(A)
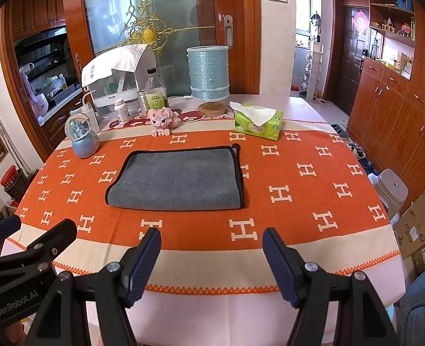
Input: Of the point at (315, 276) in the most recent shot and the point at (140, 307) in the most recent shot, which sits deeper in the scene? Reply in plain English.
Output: The point at (140, 307) in the most recent shot.
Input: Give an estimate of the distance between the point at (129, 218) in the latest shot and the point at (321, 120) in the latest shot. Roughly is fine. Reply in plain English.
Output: Approximately 72 cm.
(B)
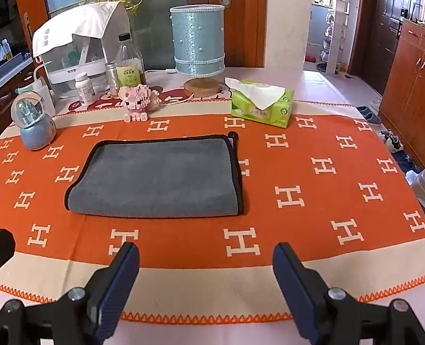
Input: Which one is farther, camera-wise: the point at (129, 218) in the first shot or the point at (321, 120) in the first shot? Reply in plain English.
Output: It would be the point at (321, 120) in the first shot.
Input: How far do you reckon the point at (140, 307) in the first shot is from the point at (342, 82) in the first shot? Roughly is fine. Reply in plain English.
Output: About 352 cm.
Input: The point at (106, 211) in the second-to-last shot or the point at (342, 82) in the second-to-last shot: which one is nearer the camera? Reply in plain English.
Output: Looks like the point at (106, 211) in the second-to-last shot.
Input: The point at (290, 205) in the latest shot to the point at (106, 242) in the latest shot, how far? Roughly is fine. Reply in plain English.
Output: The distance is about 30 cm.
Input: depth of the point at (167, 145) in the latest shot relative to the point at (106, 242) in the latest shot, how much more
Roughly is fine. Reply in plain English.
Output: About 14 cm further away.
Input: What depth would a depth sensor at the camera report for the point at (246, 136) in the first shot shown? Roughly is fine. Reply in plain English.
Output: I'd estimate 53 cm.
